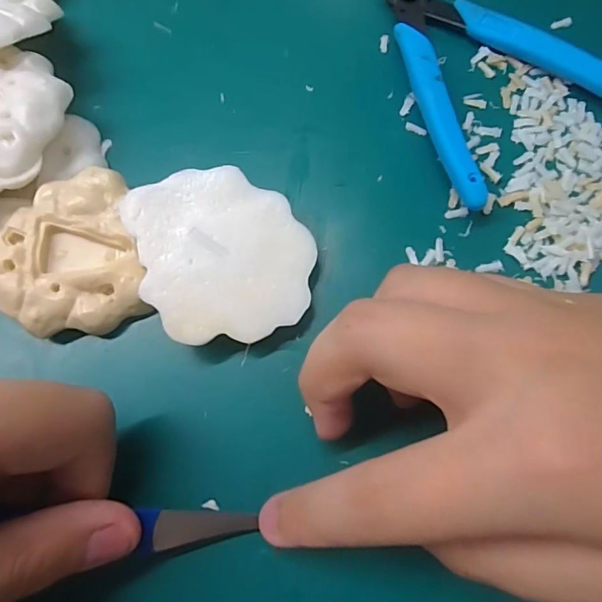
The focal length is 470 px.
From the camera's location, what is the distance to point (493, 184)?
17.6 centimetres

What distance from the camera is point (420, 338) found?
0.373 ft

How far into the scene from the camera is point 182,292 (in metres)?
0.160

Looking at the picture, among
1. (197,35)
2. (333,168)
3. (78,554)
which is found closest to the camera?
(78,554)

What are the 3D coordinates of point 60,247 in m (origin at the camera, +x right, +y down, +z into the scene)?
(-0.085, -0.020, 0.174)

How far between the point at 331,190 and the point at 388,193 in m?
0.023

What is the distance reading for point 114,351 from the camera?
17.4 centimetres

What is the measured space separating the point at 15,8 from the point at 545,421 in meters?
0.222

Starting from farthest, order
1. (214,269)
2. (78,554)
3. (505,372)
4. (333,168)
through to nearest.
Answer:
(333,168)
(214,269)
(78,554)
(505,372)

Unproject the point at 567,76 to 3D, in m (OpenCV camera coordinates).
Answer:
(0.114, -0.096, 0.182)

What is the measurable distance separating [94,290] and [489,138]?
161 mm

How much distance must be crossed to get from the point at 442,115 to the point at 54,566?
18.5 cm

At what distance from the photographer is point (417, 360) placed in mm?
114

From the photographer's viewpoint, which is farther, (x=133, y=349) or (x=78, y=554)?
(x=133, y=349)

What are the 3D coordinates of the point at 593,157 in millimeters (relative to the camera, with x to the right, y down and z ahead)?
(116, -57, 172)

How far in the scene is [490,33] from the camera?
0.614 ft

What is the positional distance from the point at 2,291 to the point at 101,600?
10.0 cm

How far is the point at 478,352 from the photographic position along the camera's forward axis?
0.362 feet

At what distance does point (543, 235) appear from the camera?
0.168 meters

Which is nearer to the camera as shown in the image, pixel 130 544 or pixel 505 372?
pixel 505 372

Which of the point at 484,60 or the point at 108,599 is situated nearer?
the point at 108,599

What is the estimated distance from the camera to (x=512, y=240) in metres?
0.170
